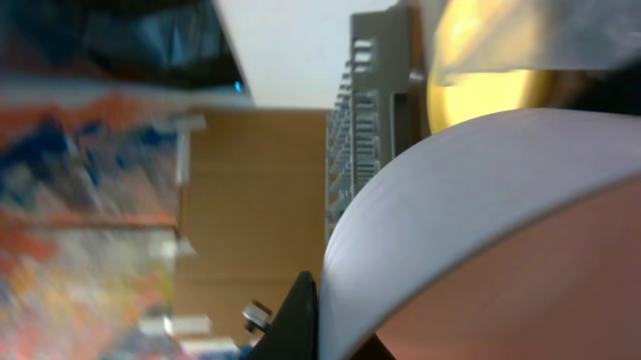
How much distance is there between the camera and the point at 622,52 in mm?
166

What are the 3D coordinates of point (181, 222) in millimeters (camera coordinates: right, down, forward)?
(-463, 150, 1104)

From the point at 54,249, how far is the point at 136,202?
301 millimetres

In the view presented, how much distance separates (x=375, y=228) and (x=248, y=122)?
1131mm

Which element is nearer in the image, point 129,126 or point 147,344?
point 147,344

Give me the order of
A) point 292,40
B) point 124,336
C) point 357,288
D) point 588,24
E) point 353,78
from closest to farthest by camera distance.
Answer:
point 357,288, point 588,24, point 353,78, point 292,40, point 124,336

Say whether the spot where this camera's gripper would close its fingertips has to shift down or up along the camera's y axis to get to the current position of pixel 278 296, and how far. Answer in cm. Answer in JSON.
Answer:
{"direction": "down", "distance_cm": 36.3}

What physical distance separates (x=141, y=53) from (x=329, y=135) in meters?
0.648

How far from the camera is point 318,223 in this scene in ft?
3.703

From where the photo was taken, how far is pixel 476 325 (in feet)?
0.416

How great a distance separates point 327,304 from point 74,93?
1.401 m

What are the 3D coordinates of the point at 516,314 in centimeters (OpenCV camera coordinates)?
(7.8, 5.3, 12.6)

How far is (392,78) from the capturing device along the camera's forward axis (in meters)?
0.532

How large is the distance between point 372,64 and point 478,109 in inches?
10.32

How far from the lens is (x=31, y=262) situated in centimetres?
106.0

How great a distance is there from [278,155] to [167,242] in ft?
1.568

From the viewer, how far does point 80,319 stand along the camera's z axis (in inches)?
41.33

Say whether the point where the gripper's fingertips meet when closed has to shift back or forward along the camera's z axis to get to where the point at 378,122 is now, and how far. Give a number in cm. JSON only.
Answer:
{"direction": "forward", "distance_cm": 42.7}

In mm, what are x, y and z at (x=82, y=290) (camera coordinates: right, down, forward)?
(-775, 369, 1060)

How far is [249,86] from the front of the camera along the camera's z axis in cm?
102.1

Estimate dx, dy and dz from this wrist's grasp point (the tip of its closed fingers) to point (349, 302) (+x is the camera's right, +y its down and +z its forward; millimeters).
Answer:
(7, -9, -26)

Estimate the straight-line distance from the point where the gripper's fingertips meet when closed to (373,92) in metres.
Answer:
0.477

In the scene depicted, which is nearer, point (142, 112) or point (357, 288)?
point (357, 288)

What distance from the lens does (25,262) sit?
105.9 cm

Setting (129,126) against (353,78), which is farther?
(129,126)

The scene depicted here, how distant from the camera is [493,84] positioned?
291 millimetres

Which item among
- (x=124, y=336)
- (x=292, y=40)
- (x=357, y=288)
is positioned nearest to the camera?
(x=357, y=288)
